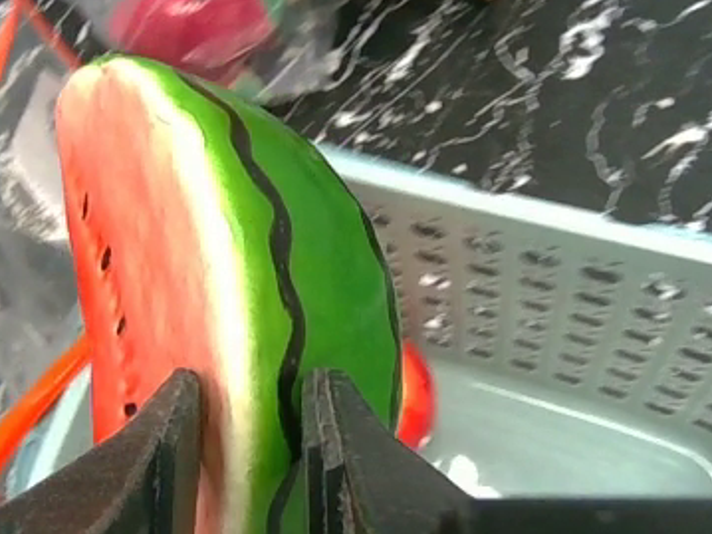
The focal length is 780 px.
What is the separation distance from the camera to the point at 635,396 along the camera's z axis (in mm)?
366

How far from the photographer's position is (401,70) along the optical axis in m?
0.514

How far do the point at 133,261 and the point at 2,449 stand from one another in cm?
14.3

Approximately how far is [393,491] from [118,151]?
0.364ft

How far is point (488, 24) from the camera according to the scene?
0.518 meters

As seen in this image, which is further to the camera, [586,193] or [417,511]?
[586,193]

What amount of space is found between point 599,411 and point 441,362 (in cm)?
8.5

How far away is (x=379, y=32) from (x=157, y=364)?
1.371 ft

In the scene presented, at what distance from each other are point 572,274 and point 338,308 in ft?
0.527

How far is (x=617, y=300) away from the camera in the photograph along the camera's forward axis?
29.5 cm

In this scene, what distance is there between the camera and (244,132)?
0.158m

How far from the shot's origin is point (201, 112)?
15.3cm

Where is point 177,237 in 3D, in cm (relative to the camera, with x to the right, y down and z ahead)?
(-3.4, -0.5, 14.5)

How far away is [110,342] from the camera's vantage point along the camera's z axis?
0.576ft

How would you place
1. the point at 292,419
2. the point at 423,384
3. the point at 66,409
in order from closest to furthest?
the point at 292,419, the point at 66,409, the point at 423,384

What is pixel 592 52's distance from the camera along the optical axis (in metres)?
0.498

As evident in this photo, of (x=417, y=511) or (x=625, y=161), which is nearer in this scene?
(x=417, y=511)

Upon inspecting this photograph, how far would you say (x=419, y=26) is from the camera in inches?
20.74

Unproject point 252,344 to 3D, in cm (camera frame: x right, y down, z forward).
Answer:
(-1.8, 1.3, 13.3)

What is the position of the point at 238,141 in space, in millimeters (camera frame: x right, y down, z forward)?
(-23, -25, 154)

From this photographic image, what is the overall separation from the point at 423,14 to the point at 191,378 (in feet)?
1.460

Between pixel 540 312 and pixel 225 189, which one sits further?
pixel 540 312

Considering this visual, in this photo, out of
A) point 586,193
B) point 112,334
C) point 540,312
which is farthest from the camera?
point 586,193
